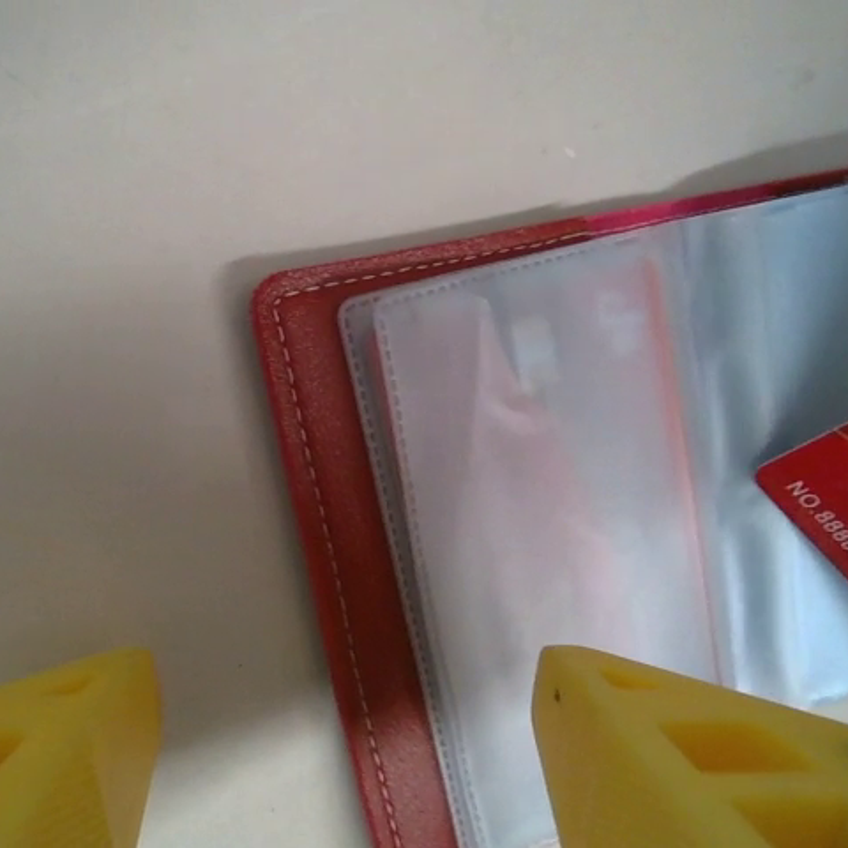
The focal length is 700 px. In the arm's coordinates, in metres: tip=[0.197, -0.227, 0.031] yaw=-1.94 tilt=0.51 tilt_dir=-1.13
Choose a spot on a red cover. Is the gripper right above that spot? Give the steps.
Red cover: at (295, 304)
Where the gripper would land: (312, 641)
Offset right in the picture ≈ -0.001 m
Offset up in the picture ≈ 0.051 m
Picture right, in the arm's axes = (cos(yaw), sin(yaw)) = (cos(-1.94), sin(-1.94)) = (-0.361, -0.933)
Picture up, in the arm's axes = (-sin(yaw), cos(yaw)) = (0.933, -0.361)
Move = offset right × picture right + offset up × picture up = -0.001 × (-0.361, -0.933) + 0.051 × (0.933, -0.361) = (0.048, -0.017) m
Goal = tip + move = (0.197, -0.227) + (0.048, -0.017) = (0.245, -0.244) m
Distance to move = √(0.048² + (-0.017)²) = 0.051 m
Lined up (within 0.02 m)? 0.051 ≥ 0.02, so no
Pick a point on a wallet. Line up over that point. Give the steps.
Wallet: at (529, 419)
Where the gripper would land: (312, 641)
Offset right in the picture ≈ 0.036 m
Offset up in the picture ≈ 0.033 m
Picture right, in the arm's axes = (cos(yaw), sin(yaw)) = (cos(-1.94), sin(-1.94)) = (-0.361, -0.933)
Picture up, in the arm's axes = (-sin(yaw), cos(yaw)) = (0.933, -0.361)
Move = offset right × picture right + offset up × picture up = 0.036 × (-0.361, -0.933) + 0.033 × (0.933, -0.361) = (0.018, -0.046) m
Goal = tip + move = (0.197, -0.227) + (0.018, -0.046) = (0.215, -0.273) m
Distance to move = √(0.018² + (-0.046)²) = 0.049 m
Lined up to begin with (within 0.02 m)? 0.049 ≥ 0.02, so no
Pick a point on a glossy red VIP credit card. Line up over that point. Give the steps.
Glossy red VIP credit card: at (834, 484)
Where the gripper would land: (312, 641)
Offset right in the picture ≈ 0.091 m
Offset up in the picture ≈ 0.020 m
Picture right, in the arm's axes = (cos(yaw), sin(yaw)) = (cos(-1.94), sin(-1.94)) = (-0.361, -0.933)
Picture up, in the arm's axes = (-sin(yaw), cos(yaw)) = (0.933, -0.361)
Move = offset right × picture right + offset up × picture up = 0.091 × (-0.361, -0.933) + 0.020 × (0.933, -0.361) = (-0.014, -0.092) m
Goal = tip + move = (0.197, -0.227) + (-0.014, -0.092) = (0.183, -0.319) m
Distance to move = √((-0.014)² + (-0.092)²) = 0.093 m
Lined up to begin with (within 0.02 m)? 0.093 ≥ 0.02, so no
